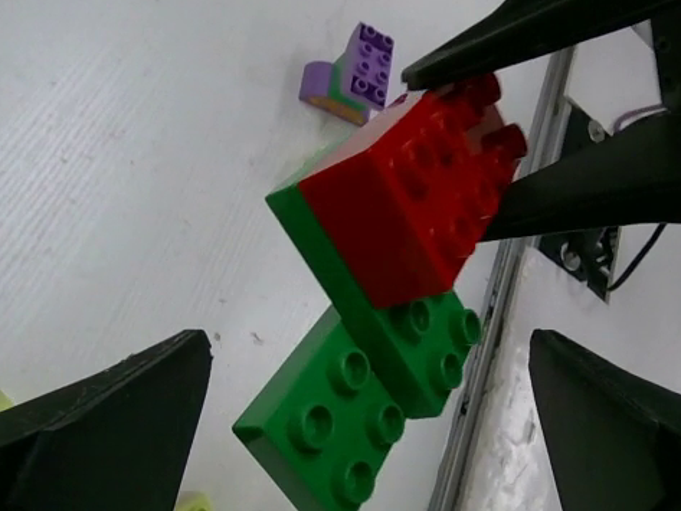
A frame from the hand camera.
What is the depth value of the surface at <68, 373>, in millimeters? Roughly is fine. Approximately 335 mm.
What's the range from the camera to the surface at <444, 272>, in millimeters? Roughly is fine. Estimated at 109 mm.
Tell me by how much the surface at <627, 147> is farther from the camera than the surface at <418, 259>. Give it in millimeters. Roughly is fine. Close to 36 mm.
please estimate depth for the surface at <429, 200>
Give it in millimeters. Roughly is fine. I'd estimate 110 mm.
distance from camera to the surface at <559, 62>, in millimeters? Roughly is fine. Somewhere near 640 mm.
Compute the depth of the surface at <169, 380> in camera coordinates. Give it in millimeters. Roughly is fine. 126 mm.
